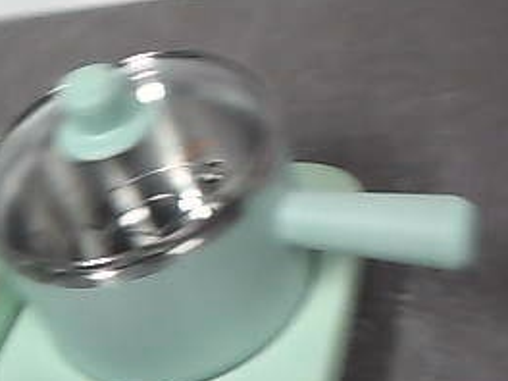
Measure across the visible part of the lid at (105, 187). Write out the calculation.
Actual size ≈ 15.1 cm
Endpoints: (18, 269), (237, 66)
Size in pixels = √((237 − 18)² + (269 − 66)²) = 299 px
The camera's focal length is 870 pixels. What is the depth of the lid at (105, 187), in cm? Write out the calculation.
Distance = focal length × actual size / size in pixels = 870 × 15.1 / 299 = 43.9 cm
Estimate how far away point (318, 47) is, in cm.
69.5
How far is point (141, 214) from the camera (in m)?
0.400
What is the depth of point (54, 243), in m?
0.414
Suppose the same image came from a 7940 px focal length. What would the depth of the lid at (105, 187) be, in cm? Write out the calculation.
Distance = focal length × actual size / size in pixels = 7940 × 15.1 / 299 = 401.0 cm
